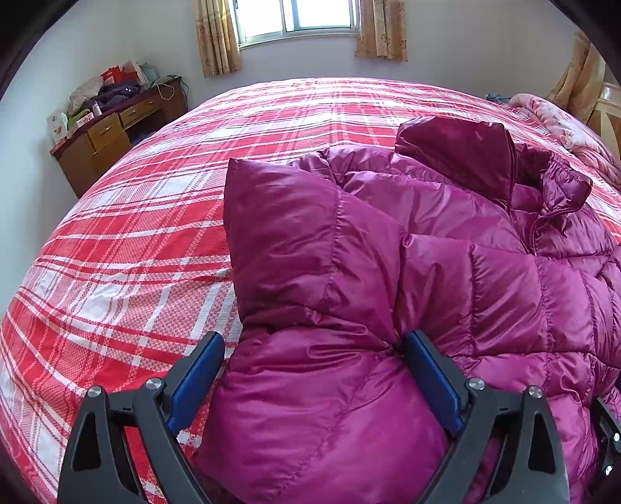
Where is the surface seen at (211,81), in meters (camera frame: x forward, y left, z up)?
(1.497, 0.895, 1.647)

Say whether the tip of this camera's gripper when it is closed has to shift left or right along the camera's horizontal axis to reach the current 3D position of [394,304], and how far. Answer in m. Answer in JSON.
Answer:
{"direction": "right", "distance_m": 0.038}

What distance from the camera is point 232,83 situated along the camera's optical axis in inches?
60.28

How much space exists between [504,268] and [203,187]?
0.261 m

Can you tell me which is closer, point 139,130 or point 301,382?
point 301,382

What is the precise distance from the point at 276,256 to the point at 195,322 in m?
0.069

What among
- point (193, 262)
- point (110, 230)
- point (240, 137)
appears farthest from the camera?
point (240, 137)

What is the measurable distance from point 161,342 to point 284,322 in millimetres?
83

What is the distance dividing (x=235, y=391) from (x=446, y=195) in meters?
0.163

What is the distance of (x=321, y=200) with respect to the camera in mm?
106

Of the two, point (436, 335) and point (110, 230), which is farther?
point (110, 230)

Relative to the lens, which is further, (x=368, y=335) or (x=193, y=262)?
(x=193, y=262)

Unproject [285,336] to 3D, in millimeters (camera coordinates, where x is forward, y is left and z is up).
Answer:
(91, 11, -27)

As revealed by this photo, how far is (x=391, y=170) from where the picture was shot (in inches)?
6.11

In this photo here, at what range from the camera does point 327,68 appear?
1402mm

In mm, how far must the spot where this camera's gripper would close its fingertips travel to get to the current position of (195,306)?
72

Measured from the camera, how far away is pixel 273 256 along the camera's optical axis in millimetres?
101

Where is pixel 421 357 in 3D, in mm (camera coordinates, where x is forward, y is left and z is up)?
(85, -44, -37)

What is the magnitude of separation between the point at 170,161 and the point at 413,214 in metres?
0.338

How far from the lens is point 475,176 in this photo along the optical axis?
149mm

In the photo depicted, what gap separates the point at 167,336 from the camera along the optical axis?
0.388 ft

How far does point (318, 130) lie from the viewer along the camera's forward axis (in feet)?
0.932

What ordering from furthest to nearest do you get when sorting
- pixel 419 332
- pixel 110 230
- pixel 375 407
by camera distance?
pixel 110 230, pixel 419 332, pixel 375 407

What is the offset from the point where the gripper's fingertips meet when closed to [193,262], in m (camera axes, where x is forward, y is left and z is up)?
(0.025, 0.085, 0.038)

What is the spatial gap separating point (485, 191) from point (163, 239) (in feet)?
0.885

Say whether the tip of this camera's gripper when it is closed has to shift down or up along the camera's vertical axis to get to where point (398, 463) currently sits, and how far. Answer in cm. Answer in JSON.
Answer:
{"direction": "down", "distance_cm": 3.0}

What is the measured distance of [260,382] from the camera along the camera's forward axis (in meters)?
0.080
